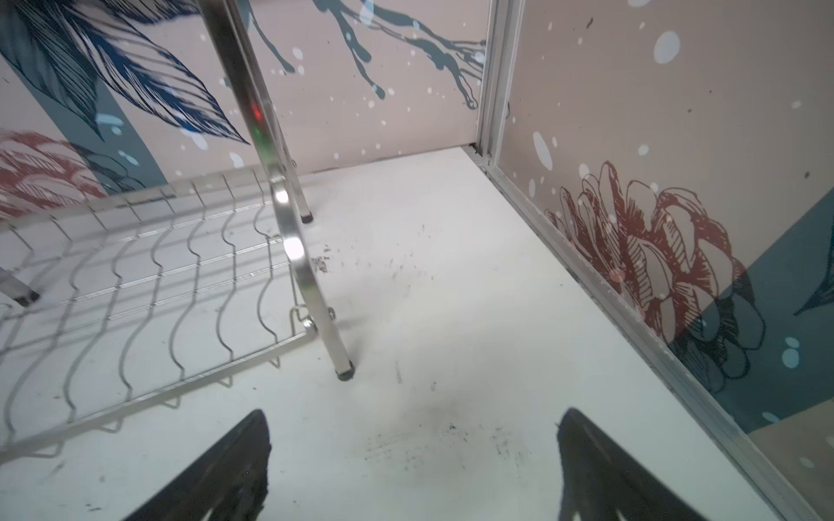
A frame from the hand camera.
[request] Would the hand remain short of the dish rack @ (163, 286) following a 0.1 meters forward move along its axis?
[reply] Yes.
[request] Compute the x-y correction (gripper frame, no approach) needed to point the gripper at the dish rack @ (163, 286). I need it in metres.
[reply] left 0.291; down 0.095
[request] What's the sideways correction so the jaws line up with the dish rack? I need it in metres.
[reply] left 0.291
